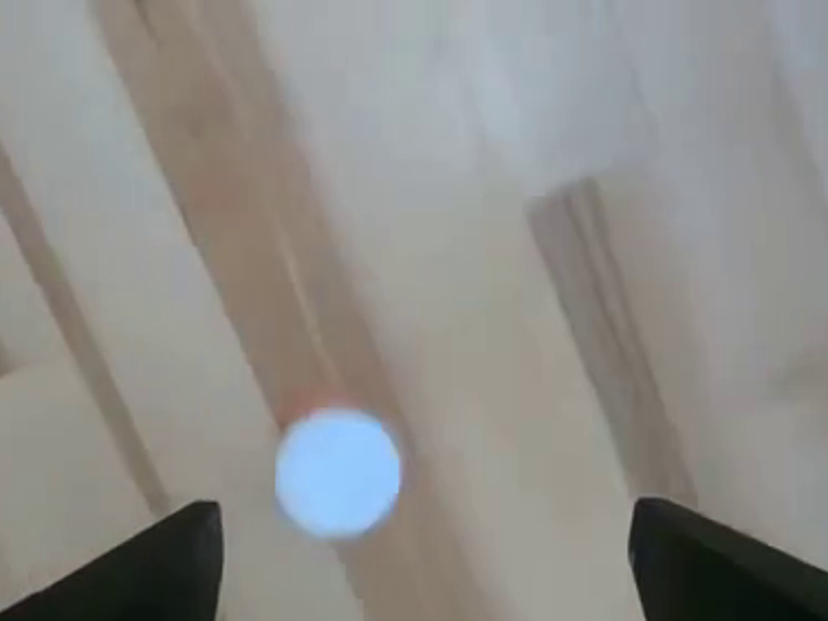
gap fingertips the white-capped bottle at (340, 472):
4 cm
